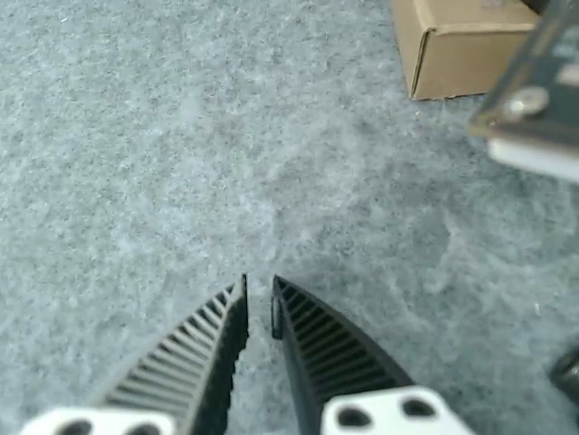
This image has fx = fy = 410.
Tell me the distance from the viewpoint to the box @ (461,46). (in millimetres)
approximately 168mm

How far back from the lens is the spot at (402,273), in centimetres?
approximately 16.0cm

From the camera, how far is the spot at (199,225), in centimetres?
approximately 18.1cm

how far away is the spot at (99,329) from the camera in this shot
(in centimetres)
approximately 17.2cm

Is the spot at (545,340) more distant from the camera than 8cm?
yes

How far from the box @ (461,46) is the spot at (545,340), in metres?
approximately 0.118m

